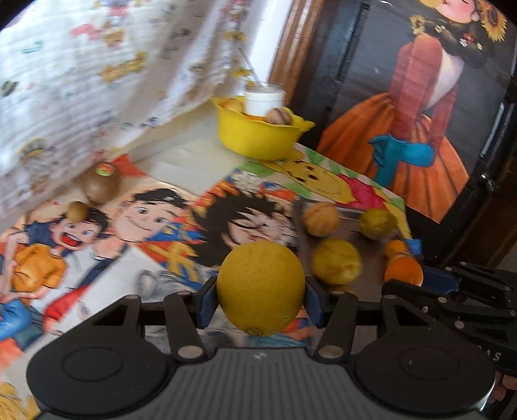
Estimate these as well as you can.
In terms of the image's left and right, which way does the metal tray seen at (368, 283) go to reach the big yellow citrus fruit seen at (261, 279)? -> left
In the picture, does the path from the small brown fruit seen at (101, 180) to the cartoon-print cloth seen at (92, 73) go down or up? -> up
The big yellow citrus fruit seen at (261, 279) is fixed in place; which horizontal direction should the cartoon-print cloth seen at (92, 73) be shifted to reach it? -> right
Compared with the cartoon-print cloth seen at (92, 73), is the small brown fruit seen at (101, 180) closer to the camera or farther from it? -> farther
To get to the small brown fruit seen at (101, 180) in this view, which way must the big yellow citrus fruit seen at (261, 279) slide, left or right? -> left
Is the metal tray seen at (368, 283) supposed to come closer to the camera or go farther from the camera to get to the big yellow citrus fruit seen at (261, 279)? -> closer
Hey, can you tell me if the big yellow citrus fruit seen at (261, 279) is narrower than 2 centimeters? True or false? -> False
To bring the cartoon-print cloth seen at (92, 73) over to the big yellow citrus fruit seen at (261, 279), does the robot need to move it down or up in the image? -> down
